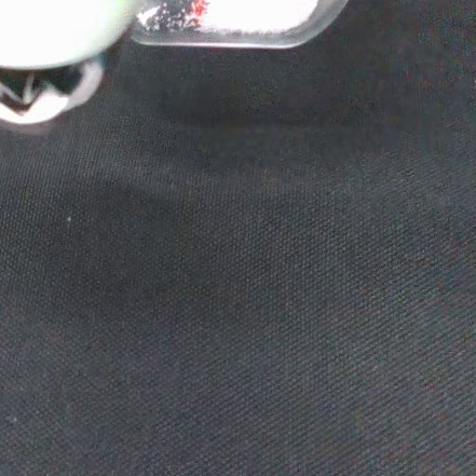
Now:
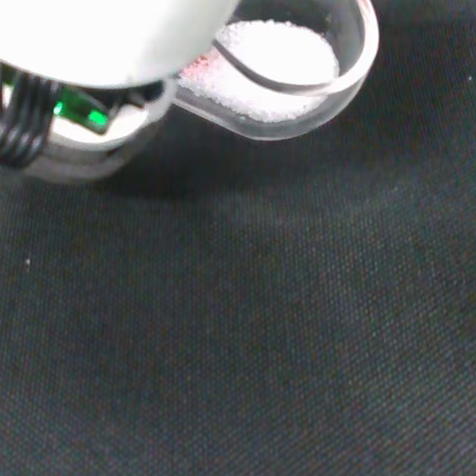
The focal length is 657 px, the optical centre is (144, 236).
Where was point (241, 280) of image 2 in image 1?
[255, 247]
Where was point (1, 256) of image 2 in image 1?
[47, 211]
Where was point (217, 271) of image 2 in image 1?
[235, 238]
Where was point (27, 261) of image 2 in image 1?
[69, 217]
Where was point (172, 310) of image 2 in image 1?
[192, 269]
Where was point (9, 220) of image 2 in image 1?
[55, 179]
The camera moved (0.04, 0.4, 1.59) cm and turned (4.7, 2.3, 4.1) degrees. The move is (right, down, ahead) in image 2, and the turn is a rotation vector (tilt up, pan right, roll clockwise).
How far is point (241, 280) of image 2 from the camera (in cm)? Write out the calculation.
Match in image 1: (255, 247)
Lens distortion: small
Without the rotation = (255, 247) rotated by (-4.7, -2.3, -4.1) degrees = (231, 294)
Disparity in y = 294 - 280 = 14 px
Pixels from centre = 294 - 236 = 58 px
Depth = (focal length × move down - pixels from centre × move ahead) / disparity = (657 × 0.4 - 58 × 1.59) / 14 = (262.8 - 92.22) / 14 = 170.58 / 14 = 12.2 cm
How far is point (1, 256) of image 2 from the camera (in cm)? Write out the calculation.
Match in image 1: (47, 211)
Lens distortion: small
Without the rotation = (47, 211) rotated by (-4.7, -2.3, -4.1) degrees = (20, 273)
Disparity in x = 20 - 1 = 19 px
Pixels from centre = 20 - 144 = -124 px
Depth = (focal length × move right - pixels from centre × move ahead) / disparity = (657 × 0.04 - (-124) × 1.59) / 19 = (26.28 - (-197.16)) / 19 = 223.44 / 19 = 11.8 cm
